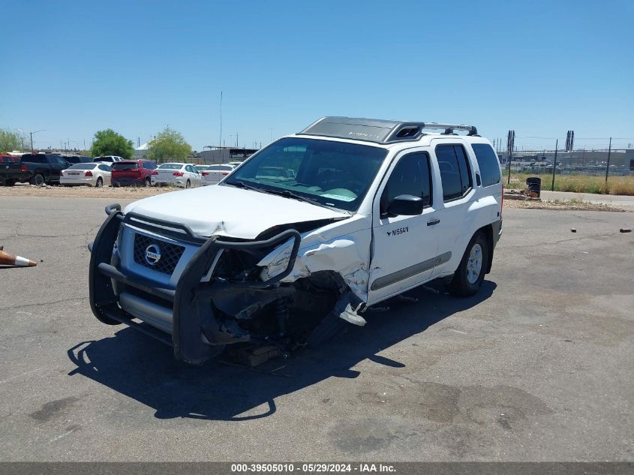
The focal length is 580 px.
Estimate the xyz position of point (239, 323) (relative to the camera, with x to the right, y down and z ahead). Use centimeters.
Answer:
(-62, 69, 466)

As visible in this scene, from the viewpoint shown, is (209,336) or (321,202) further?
(321,202)

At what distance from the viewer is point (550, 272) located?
929 centimetres

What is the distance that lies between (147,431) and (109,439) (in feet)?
0.79

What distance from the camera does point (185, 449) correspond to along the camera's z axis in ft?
12.0

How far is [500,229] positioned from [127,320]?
5.35 m

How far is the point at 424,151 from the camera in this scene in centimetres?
634

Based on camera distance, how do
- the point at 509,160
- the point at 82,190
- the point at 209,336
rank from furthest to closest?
the point at 509,160 → the point at 82,190 → the point at 209,336

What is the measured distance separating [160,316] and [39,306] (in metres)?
2.68

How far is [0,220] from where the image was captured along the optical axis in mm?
12016

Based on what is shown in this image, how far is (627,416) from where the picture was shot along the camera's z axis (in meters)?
4.34

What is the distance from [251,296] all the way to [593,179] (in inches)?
1630

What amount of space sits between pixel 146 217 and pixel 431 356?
2851mm

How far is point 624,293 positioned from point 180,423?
665 cm

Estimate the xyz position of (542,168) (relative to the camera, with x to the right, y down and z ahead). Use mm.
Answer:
(22739, -6973, 58656)

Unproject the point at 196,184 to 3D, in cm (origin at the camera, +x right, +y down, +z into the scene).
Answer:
(-595, -264, 2880)

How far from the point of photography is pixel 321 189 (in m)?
5.59

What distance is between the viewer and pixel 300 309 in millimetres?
5293

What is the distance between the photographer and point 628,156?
239 feet

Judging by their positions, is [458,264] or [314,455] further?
[458,264]

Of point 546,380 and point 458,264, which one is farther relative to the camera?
point 458,264

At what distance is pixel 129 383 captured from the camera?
180 inches

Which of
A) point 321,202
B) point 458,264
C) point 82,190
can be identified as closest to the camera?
point 321,202
